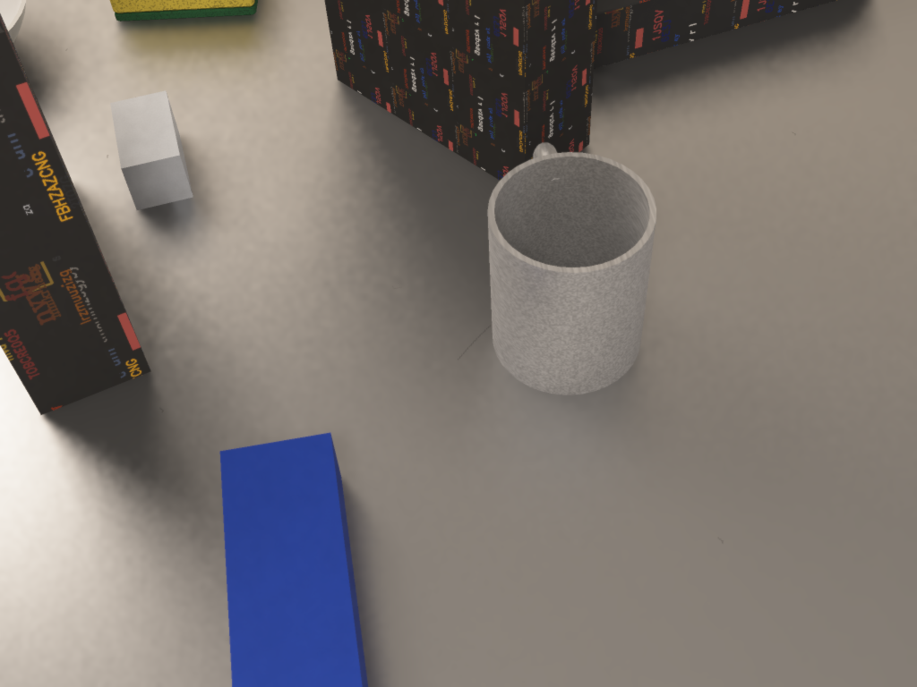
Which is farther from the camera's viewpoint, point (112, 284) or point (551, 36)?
point (551, 36)

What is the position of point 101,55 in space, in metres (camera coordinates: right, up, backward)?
(-0.236, 0.190, -0.763)

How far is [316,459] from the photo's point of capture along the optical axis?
1.690 feet

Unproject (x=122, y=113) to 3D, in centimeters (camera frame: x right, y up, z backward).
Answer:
(-19.7, 13.5, -67.5)

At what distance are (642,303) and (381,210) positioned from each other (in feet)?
0.59

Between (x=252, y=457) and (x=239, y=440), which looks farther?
(x=239, y=440)

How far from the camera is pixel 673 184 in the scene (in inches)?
26.16

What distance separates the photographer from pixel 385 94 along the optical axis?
0.70 m

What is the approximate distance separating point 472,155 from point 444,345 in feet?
0.45

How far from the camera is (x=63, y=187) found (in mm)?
491

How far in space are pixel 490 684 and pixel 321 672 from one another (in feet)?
0.25

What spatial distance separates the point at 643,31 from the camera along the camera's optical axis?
722 millimetres

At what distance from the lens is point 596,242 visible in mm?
591

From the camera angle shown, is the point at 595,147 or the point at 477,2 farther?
the point at 595,147

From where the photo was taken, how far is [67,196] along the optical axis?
1.627 feet

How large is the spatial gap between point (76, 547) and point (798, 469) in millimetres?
340

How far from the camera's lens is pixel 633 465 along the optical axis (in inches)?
21.64
